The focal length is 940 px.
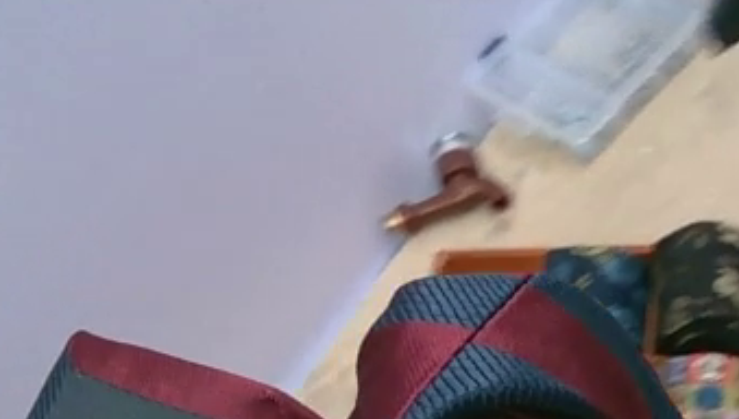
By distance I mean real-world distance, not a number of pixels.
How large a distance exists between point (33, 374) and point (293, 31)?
0.293m

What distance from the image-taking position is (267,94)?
686 mm

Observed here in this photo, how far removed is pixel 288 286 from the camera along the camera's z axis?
759 millimetres

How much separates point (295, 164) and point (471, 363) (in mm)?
602

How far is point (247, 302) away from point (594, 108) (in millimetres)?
325

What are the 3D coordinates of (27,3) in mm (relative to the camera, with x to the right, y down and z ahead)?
(-189, -112, 548)

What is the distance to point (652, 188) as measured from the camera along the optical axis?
2.440 ft

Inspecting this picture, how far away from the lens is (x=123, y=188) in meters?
0.624

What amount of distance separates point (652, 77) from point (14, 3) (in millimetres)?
497

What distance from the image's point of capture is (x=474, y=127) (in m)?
0.848

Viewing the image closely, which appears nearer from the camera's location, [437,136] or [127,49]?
[127,49]

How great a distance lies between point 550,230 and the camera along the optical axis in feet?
2.498

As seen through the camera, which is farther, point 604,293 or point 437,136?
point 437,136

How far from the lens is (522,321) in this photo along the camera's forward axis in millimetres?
137

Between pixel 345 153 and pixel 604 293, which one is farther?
pixel 345 153

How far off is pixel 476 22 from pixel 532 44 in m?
0.062

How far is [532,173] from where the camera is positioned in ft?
2.631

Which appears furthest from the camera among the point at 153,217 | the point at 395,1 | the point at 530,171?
the point at 530,171

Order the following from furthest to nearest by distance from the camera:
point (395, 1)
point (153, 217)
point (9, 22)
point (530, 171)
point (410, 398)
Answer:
1. point (530, 171)
2. point (395, 1)
3. point (153, 217)
4. point (9, 22)
5. point (410, 398)

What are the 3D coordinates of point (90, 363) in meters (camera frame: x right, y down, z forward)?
(-0.045, 0.025, 0.153)

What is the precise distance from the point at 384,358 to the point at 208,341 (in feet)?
1.945

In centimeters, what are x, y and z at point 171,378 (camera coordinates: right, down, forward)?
(-3.1, 2.7, 15.0)

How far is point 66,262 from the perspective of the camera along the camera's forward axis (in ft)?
2.004
